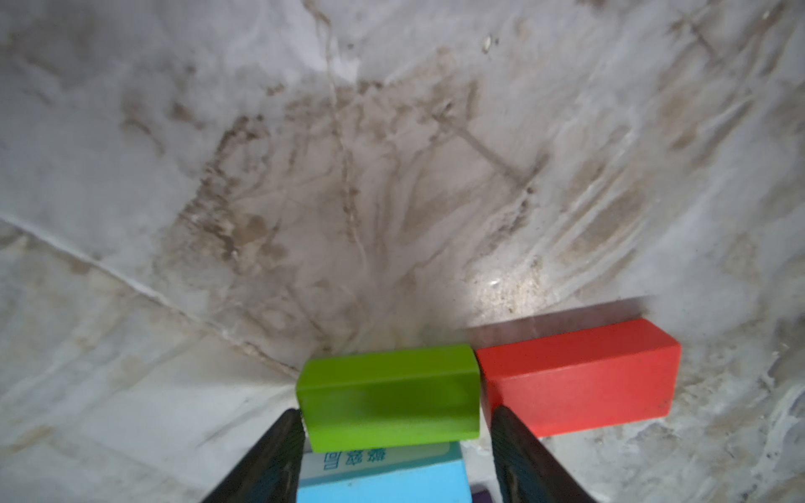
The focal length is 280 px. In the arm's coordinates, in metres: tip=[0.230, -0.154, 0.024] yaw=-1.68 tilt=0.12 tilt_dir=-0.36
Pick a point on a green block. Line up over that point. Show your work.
Green block: pixel (388, 391)
Where the gripper would land: (397, 420)
Error right in the picture ≈ -0.003 m
Error up in the picture ≈ 0.011 m
Picture right, in the arm's axes = (cos(yaw), sin(yaw)) = (cos(-1.68), sin(-1.68)) = (-0.109, -0.994)
Picture up, in the arm's axes = (-sin(yaw), cos(yaw)) = (0.994, -0.109)
Move = error right * picture right + error up * picture up = -0.003 * (-0.109, -0.994) + 0.011 * (0.994, -0.109) = (0.011, 0.002) m
New position = tip + move = (0.230, -0.154) + (0.011, 0.002) = (0.241, -0.152) m
Length of the move = sqrt(0.011^2 + 0.002^2) = 0.011 m
Lined up to begin with (within 0.02 m)? 0.011 < 0.02, so yes
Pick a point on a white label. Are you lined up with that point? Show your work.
White label: pixel (383, 459)
Where the gripper would land: (397, 420)
Error right in the picture ≈ -0.005 m
Error up in the picture ≈ -0.026 m
Picture right, in the arm's axes = (cos(yaw), sin(yaw)) = (cos(-1.68), sin(-1.68)) = (-0.109, -0.994)
Picture up, in the arm's axes = (-sin(yaw), cos(yaw)) = (0.994, -0.109)
Move = error right * picture right + error up * picture up = -0.005 * (-0.109, -0.994) + (-0.026) * (0.994, -0.109) = (-0.025, 0.008) m
New position = tip + move = (0.230, -0.154) + (-0.025, 0.008) = (0.205, -0.146) m
Length of the move = sqrt((-0.025)^2 + 0.008^2) = 0.026 m
Lined up (within 0.02 m)? 0.026 >= 0.02, so no
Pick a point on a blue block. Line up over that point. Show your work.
Blue block: pixel (383, 485)
Where the gripper would land: (397, 420)
Error right in the picture ≈ -0.005 m
Error up in the picture ≈ -0.033 m
Picture right, in the arm's axes = (cos(yaw), sin(yaw)) = (cos(-1.68), sin(-1.68)) = (-0.109, -0.994)
Picture up, in the arm's axes = (-sin(yaw), cos(yaw)) = (0.994, -0.109)
Move = error right * picture right + error up * picture up = -0.005 * (-0.109, -0.994) + (-0.033) * (0.994, -0.109) = (-0.032, 0.009) m
New position = tip + move = (0.230, -0.154) + (-0.032, 0.009) = (0.198, -0.145) m
Length of the move = sqrt((-0.032)^2 + 0.009^2) = 0.033 m
Lined up to begin with (within 0.02 m)? 0.033 >= 0.02, so no
